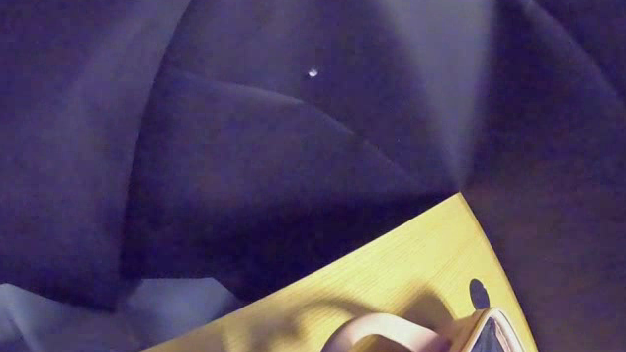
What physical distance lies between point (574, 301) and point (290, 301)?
1.305 feet

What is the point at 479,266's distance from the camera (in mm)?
376

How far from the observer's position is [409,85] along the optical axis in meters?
0.370

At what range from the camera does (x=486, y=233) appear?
1.352 ft

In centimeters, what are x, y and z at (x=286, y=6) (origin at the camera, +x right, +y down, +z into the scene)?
(-3.0, -22.4, 31.7)

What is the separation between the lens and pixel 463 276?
0.342m

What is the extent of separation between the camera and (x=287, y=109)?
0.416 meters

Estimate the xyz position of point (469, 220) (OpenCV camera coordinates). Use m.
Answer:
(0.235, 0.070, 0.430)

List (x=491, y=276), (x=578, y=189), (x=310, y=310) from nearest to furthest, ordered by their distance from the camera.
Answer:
(x=310, y=310) < (x=578, y=189) < (x=491, y=276)

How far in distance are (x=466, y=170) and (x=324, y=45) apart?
263 mm

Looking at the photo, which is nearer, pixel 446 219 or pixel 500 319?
pixel 500 319

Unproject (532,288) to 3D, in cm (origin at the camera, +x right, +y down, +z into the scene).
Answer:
(32.2, 17.0, 35.1)

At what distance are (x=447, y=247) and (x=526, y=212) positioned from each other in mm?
124

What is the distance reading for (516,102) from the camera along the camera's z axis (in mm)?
313

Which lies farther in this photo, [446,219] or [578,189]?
[446,219]

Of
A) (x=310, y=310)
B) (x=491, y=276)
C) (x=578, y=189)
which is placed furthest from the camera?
(x=491, y=276)

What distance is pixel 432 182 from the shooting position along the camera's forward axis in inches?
17.58

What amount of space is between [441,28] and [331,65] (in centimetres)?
14.7

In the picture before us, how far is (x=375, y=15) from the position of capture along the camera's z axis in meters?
0.320

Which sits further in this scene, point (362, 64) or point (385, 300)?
point (362, 64)

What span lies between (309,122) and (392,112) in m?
0.113

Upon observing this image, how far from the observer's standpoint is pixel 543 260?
1.086 ft

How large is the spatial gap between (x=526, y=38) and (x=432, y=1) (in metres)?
0.116
